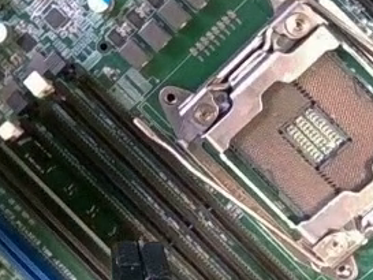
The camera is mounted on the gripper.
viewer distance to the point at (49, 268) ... 21.7 centimeters.
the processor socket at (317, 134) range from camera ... 21.1 centimeters.
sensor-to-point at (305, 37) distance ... 19.9 centimeters.
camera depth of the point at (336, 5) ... 20.4 centimeters.
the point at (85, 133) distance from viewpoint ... 20.9 centimeters.
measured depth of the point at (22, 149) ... 18.6 centimeters.
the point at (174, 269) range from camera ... 21.8 centimeters.
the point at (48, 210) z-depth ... 20.6 centimeters.
